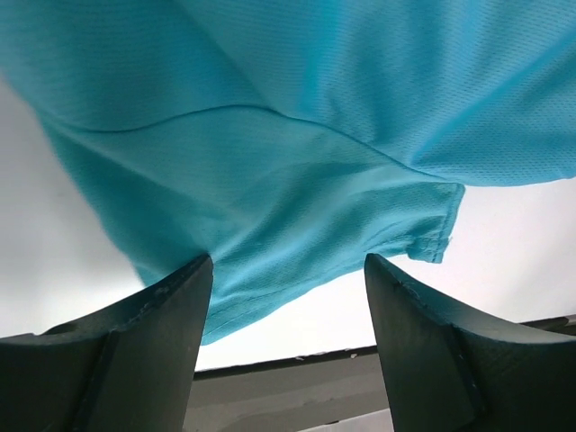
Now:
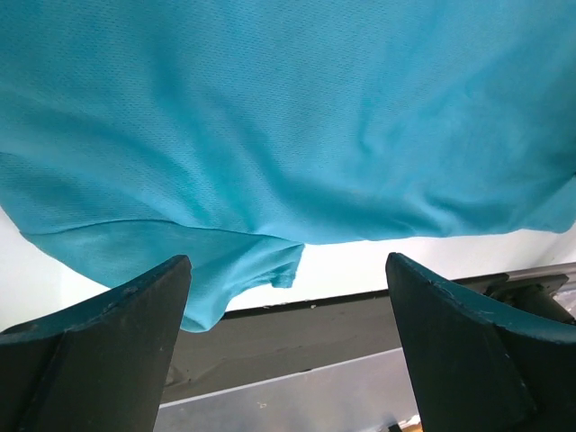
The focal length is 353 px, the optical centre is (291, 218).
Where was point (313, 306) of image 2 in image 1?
[354, 355]
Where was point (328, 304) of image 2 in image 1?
[372, 353]
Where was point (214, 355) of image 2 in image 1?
[231, 411]
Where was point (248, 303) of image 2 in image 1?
[279, 354]
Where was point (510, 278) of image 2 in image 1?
[570, 322]
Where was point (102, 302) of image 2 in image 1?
on the gripper
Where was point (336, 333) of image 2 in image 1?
[373, 383]
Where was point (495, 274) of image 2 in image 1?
[555, 317]
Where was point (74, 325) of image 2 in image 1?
on the gripper
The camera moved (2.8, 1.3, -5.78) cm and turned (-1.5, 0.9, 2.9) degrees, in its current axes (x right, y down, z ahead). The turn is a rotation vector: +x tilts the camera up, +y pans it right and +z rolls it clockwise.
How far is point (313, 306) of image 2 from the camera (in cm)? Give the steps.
In image 1: (354, 355)
Lens distortion: small
Corrected for the turn = (354, 355) rotated by (1.5, -0.9, -2.9) degrees = (354, 341)
Disparity in x = 354 - 313 = 41 px
Pixels from centre = 354 - 291 = 63 px
Depth = (focal length * move right - pixels from centre * move ahead) / disparity = (353 * 2.8 - 63 * (-5.78)) / 41 = (988.4 - (-364.14)) / 41 = 1352.54 / 41 = 33.0 cm
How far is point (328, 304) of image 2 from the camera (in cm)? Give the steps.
In image 1: (372, 353)
Lens distortion: small
Corrected for the turn = (372, 353) rotated by (1.5, -0.9, -2.9) degrees = (372, 338)
Disparity in x = 372 - 328 = 44 px
Pixels from centre = 372 - 291 = 81 px
Depth = (focal length * move right - pixels from centre * move ahead) / disparity = (353 * 2.8 - 81 * (-5.78)) / 44 = (988.4 - (-468.18)) / 44 = 1456.58 / 44 = 33.1 cm
